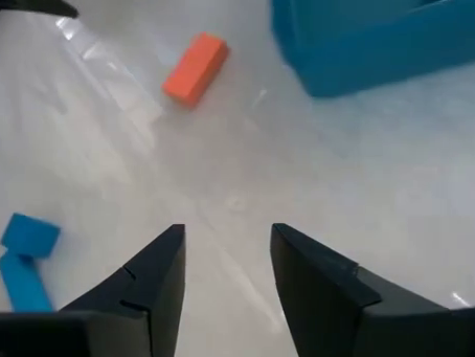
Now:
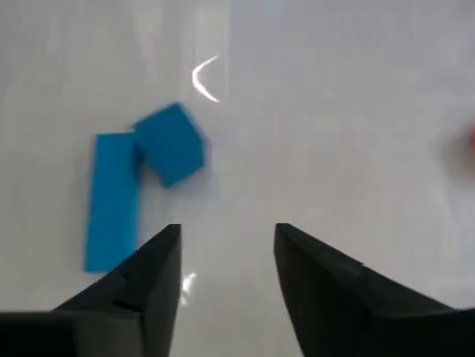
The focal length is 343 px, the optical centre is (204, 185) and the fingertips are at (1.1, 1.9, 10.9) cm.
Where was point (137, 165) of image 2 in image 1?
[27, 262]
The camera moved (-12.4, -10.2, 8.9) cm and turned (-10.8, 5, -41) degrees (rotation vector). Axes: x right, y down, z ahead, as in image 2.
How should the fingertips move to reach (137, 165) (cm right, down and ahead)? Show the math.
Match in image 1: (27, 262)
Lens distortion: small
Corrected for the turn = (27, 262) rotated by (10.8, -5, 41) degrees = (2, 50)
Parallax in x = 2 - 137 = -135 px
Pixels from centre = 2 - 204 = -202 px
Depth = (focal length * move right - pixels from centre * move ahead) / parallax = (343 * (-12.4) - (-202) * 8.9) / (-135) = (-4253.2 - (-1797.8)) / (-135) = -2455.4 / (-135) = 18.2 cm
Right of the camera = (x - centre x) * depth / focal length = (137 - 204) * 18.2 / 343 = -3.6 cm
Down from the camera = (y - centre y) * depth / focal length = (165 - 185) * 18.2 / 343 = -1.1 cm
From the fingertips = (right, down, depth) - fingertips = (-3.6, -1.1, 18.2) - (1.1, 1.9, 10.9) = (-4.7, -3.0, 7.3) cm
Would the fingertips close on that exact spot? no
